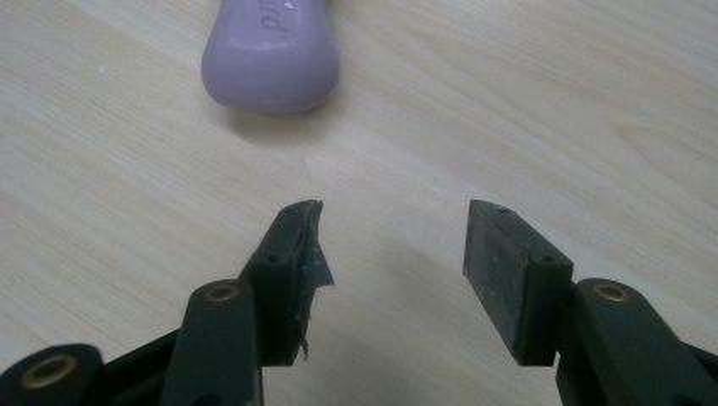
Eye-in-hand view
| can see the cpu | N |
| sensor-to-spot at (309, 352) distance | 138 mm |
